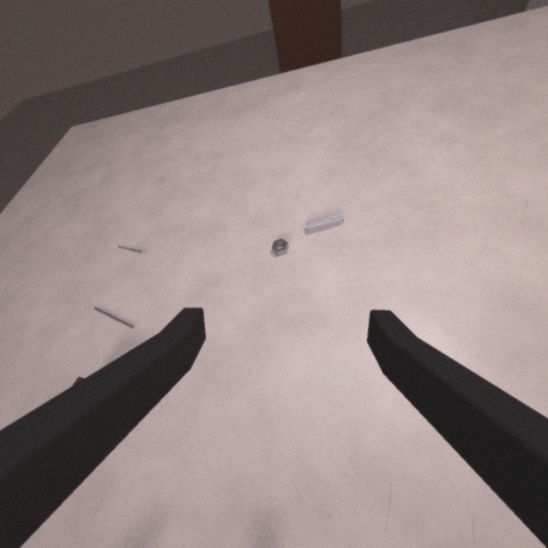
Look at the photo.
the nut approach-axis distance ahead of gripper = 253 millimetres
the driver bit at [113, 317] approach-axis distance ahead of gripper = 207 millimetres
jaw tips to the plug forward along the gripper's axis = 256 millimetres
gripper-frame offset to the point at [300, 479] = right by 14 millimetres, down by 178 millimetres, forward by 65 millimetres
finger-to-point at [274, 524] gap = 203 millimetres
